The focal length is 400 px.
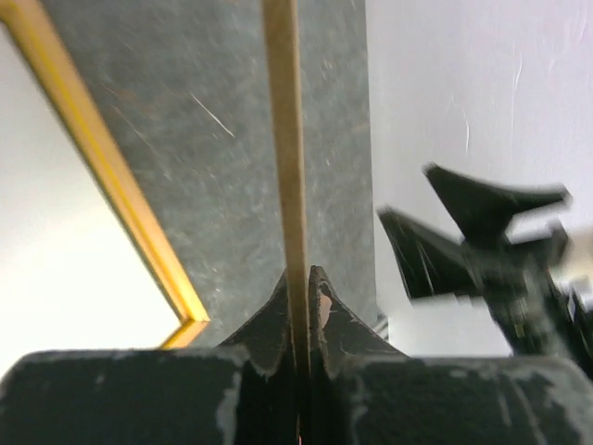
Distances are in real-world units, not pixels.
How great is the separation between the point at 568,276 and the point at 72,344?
15.75 inches

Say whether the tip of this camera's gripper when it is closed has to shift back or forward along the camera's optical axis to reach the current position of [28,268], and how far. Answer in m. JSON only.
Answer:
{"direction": "forward", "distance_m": 0.166}

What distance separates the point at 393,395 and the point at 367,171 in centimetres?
72.8

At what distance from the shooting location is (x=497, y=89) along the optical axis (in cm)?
63.5

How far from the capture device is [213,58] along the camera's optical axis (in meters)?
0.446

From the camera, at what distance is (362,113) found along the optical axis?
717mm

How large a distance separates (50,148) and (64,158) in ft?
0.040

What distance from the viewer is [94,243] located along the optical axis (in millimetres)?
355

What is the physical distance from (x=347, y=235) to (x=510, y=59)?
1.260 ft

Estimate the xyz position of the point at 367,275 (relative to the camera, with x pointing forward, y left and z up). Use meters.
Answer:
(0.762, -0.136, -0.102)

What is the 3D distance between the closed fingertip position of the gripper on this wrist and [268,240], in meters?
0.386

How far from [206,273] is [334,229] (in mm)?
267

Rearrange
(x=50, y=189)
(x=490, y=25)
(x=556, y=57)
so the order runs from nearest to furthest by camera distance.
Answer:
(x=50, y=189)
(x=556, y=57)
(x=490, y=25)

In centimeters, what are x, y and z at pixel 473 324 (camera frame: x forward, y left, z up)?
(73.1, -32.9, -19.1)

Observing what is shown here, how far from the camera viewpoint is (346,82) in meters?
0.668

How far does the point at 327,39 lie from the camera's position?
24.37 inches

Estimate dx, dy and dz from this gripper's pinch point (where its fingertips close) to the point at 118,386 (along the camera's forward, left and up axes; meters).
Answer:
(-0.116, 0.018, 0.006)

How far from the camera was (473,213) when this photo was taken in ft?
1.220

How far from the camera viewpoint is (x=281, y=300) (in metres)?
0.106

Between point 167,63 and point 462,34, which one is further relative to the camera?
point 462,34

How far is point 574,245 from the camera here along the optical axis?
0.943 feet

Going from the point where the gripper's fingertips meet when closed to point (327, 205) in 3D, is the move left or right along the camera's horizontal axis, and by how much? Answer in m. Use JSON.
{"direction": "right", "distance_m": 0.047}

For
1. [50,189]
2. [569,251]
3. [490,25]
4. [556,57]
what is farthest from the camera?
[490,25]

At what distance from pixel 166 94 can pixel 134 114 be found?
0.139 feet

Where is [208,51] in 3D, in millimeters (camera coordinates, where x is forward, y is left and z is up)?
(440, 96, 187)

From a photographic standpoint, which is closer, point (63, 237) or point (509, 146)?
point (63, 237)
